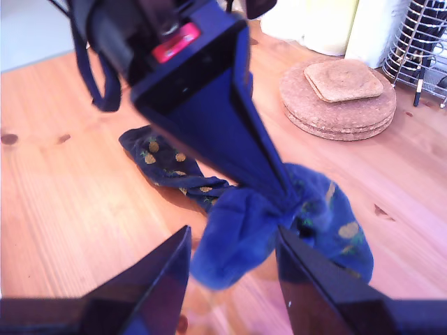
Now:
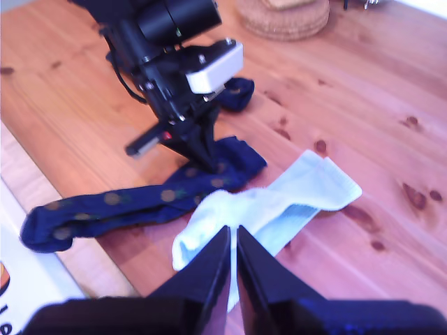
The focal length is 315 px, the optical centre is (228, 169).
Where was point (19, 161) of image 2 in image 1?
out of view
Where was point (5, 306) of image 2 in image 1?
out of view
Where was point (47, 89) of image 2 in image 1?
[44, 170]
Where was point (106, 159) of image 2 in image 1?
[80, 288]
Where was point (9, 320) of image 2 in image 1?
out of view
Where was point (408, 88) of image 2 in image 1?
out of view
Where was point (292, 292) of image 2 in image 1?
on the gripper
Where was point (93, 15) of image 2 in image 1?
moved
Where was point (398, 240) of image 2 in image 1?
out of view
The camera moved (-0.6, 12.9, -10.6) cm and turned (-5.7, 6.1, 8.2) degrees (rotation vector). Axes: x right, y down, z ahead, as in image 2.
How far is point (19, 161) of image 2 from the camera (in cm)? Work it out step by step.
Same point in image 1: out of view, so can't triangulate
Depth ≈ 43.3 cm
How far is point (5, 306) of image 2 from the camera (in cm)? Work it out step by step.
Same point in image 1: out of view, so can't triangulate
Depth ≈ 30.4 cm
